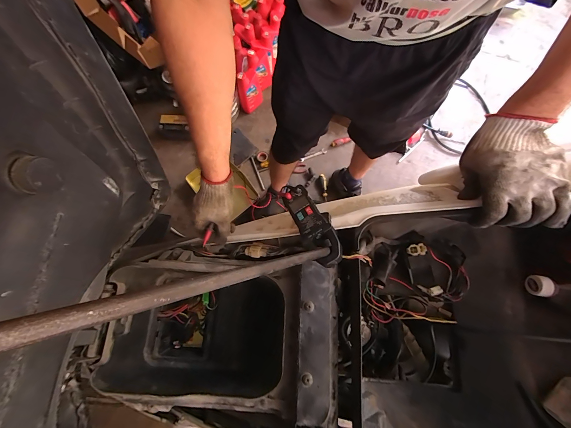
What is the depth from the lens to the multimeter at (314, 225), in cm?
43.8
